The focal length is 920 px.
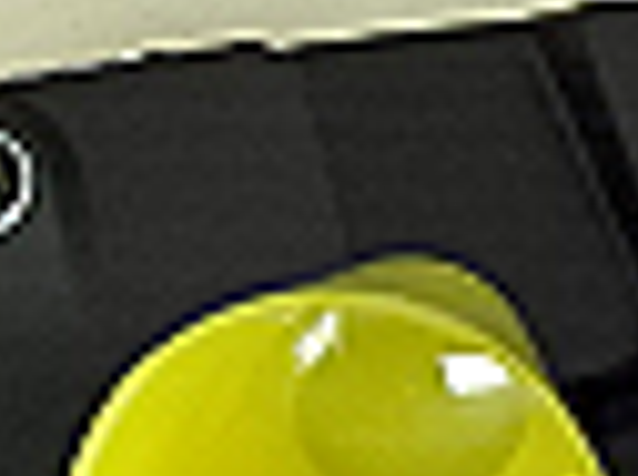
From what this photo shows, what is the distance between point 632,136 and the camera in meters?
0.553

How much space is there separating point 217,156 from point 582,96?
24.0cm

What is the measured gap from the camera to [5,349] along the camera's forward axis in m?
0.455

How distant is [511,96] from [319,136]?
13.6 centimetres

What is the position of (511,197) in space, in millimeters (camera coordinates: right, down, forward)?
(120, -25, 563)

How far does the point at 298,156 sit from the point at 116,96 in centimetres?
9.9

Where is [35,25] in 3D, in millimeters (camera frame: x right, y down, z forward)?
(-229, -175, 770)

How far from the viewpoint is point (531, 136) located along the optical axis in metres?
0.580

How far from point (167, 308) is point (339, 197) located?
12.4 cm

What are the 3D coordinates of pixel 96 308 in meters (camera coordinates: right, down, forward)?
(-0.105, 0.033, 0.466)

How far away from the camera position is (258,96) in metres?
0.502

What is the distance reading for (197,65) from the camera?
1.638ft

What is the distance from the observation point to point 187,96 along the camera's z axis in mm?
495

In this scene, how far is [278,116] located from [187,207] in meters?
0.070

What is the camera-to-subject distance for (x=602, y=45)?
1.857 feet

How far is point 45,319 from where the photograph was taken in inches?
18.17

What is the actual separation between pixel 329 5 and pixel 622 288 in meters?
0.417

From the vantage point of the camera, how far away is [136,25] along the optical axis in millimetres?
792
